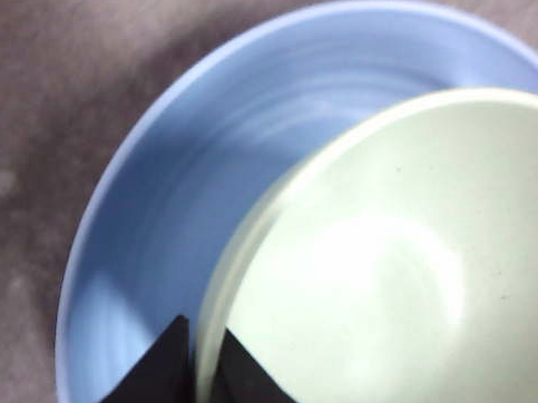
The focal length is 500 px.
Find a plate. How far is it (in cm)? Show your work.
Position in the image: (157, 220)
Opposite edges: (60, 299), (463, 13)
Size in pixels = √((463 − 60)² + (299 − 13)²) = 494 px
True size ≈ 14.7 cm
Distance = focal length × true size ÷ size in pixels = 500 × 14.7 ÷ 494 = 14.9 cm
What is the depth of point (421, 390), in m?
0.163
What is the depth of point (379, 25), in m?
0.154
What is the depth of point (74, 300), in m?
0.136
